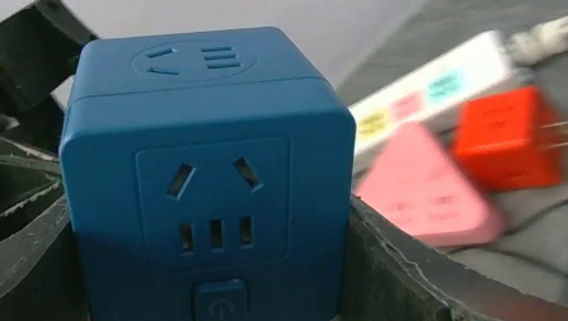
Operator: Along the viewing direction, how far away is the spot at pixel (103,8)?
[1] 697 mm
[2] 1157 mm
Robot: [1]
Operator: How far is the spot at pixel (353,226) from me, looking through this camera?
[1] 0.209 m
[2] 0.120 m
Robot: [2]
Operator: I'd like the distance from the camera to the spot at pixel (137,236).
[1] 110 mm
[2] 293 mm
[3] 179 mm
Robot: [1]
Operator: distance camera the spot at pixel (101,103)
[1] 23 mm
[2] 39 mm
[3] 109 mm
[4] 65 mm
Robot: [3]
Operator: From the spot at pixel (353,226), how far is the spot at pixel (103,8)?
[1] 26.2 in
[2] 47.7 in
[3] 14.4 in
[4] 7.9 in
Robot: [1]
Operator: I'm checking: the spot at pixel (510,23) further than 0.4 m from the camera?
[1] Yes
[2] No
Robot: [1]
